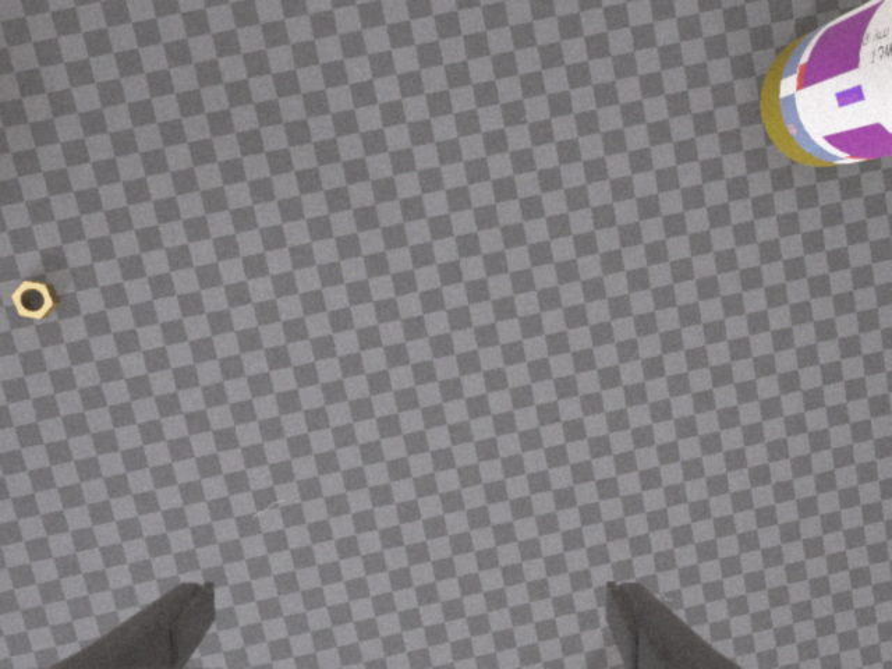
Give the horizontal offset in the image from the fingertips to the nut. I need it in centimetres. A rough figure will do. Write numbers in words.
Left: fifteen centimetres.

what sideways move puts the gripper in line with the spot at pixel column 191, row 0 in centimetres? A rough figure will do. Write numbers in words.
Left: nine centimetres.

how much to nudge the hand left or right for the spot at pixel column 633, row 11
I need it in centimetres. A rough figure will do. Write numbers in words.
Right: eight centimetres.

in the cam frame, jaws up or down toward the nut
Up.

